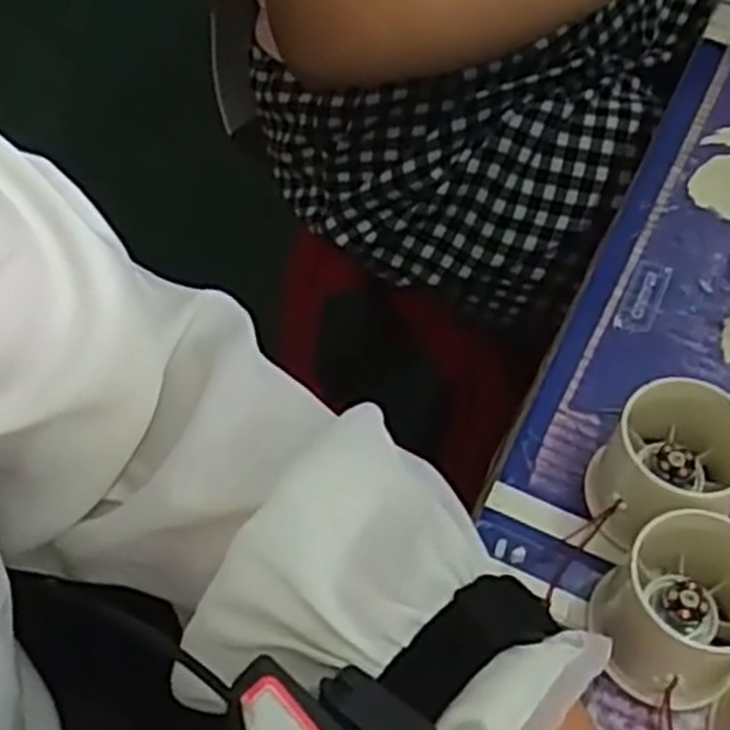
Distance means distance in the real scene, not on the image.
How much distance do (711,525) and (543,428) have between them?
9.1 cm

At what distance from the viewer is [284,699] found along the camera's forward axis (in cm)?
25.8

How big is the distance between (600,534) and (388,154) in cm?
36.9

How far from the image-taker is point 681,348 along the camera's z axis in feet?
1.378

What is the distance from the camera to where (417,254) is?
665 millimetres

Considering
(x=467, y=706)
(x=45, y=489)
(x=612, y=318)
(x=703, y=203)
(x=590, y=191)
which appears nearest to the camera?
(x=467, y=706)

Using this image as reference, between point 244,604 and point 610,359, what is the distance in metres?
0.209

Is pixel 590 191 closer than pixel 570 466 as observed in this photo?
No

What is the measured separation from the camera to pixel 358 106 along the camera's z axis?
0.630 m

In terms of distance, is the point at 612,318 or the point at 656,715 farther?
the point at 612,318

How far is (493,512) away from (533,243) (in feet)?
1.018

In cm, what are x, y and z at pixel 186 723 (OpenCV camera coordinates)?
(-7.1, 14.3, 37.5)

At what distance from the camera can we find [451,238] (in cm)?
65.3

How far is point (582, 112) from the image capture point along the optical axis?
0.629 m

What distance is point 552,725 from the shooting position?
0.847 feet

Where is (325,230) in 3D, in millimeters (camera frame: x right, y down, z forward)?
(-28, -97, 676)

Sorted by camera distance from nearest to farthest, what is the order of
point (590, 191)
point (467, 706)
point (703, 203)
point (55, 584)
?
point (467, 706) → point (55, 584) → point (703, 203) → point (590, 191)

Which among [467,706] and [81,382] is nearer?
[467,706]

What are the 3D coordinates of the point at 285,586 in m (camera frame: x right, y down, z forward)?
(-0.024, 0.067, 0.283)

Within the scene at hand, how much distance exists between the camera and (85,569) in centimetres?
35.6

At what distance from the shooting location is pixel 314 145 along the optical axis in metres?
0.678

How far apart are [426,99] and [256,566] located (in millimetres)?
421

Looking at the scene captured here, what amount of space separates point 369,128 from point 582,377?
30.0cm
